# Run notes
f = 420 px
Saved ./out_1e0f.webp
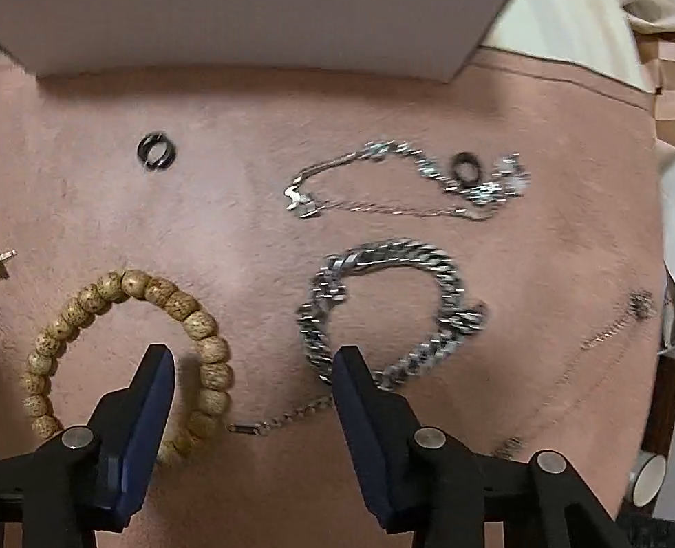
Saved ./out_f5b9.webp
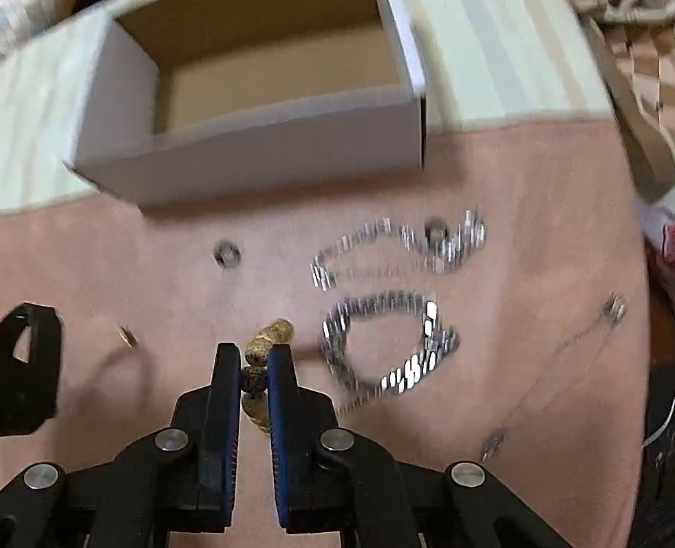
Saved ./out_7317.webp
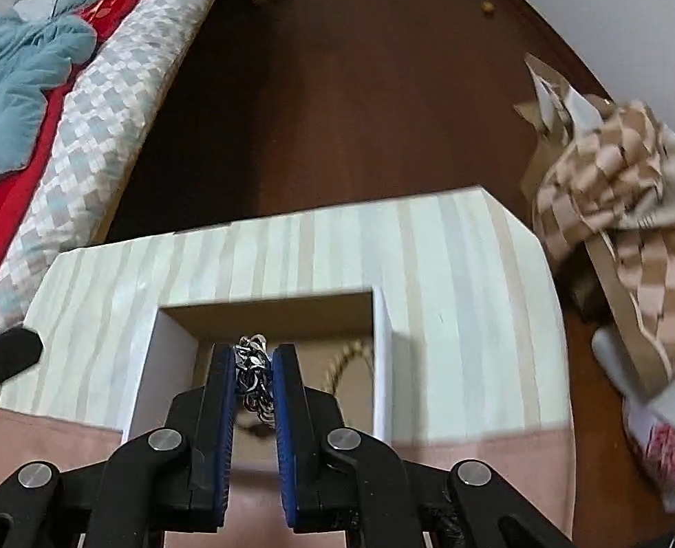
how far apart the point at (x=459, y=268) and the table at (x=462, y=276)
0.008 m
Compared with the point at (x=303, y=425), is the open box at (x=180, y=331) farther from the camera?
yes
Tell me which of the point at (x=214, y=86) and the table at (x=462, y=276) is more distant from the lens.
the point at (x=214, y=86)
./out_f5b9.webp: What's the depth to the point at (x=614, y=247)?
0.197 m
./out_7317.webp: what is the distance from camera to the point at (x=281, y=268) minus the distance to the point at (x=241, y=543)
0.126 m
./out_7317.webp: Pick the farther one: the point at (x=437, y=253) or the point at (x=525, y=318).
the point at (x=437, y=253)
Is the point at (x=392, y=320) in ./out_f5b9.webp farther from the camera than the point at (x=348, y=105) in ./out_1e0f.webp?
yes
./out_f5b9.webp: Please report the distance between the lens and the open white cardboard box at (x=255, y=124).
0.170 m
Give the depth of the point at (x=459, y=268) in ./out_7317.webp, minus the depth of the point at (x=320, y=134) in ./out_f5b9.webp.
0.166 m
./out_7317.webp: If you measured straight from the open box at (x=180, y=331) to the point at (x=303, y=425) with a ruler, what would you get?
0.289 m
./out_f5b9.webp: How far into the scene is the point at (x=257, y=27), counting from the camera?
0.246 m
